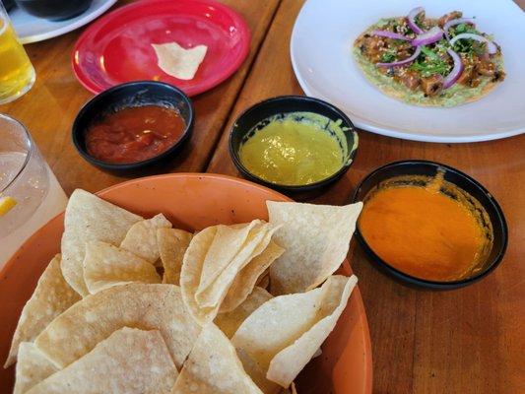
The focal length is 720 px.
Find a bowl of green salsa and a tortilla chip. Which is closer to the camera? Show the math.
Bowl of green salsa: at (293, 143), depth ≈ 53.6 cm
Tortilla chip: at (115, 317), depth ≈ 41.2 cm
Compare the depths: 41.2 < 53.6
Closer to the camera: tortilla chip
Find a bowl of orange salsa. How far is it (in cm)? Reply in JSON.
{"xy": [430, 224], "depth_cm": 49.0}
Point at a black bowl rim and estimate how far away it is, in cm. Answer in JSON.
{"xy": [421, 280], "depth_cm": 44.0}
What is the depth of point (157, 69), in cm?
64.2
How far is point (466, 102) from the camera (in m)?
0.59
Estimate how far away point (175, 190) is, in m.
0.46
